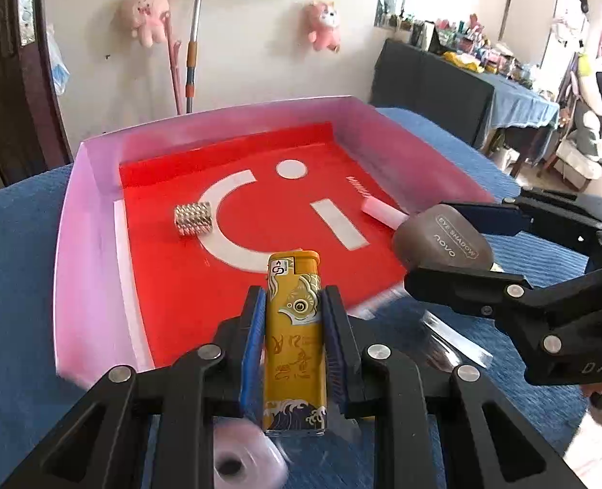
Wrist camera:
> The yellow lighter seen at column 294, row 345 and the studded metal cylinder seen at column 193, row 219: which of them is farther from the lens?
The studded metal cylinder
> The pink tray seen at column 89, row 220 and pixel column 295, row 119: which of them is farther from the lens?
Pixel column 295, row 119
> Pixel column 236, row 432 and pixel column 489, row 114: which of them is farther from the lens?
Pixel column 489, row 114
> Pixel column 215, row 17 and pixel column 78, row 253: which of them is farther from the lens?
Pixel column 215, row 17
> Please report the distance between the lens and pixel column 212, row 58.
About 96.0 centimeters
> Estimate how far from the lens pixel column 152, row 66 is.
About 87.8 centimeters
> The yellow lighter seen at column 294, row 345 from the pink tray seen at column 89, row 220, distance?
About 20.4 centimeters
